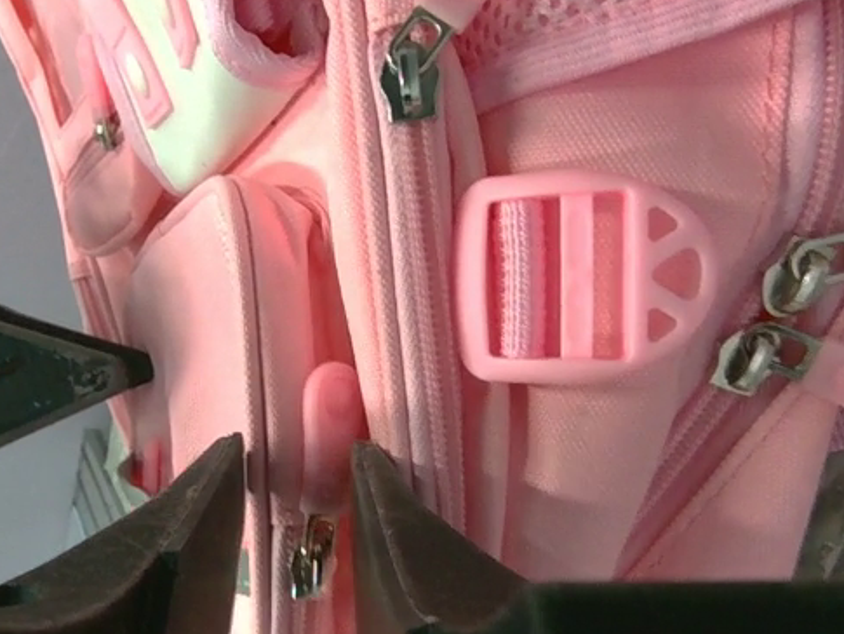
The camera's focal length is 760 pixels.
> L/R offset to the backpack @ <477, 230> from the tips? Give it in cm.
Right: 3.1 cm
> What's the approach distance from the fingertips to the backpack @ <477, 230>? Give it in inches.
0.6 in
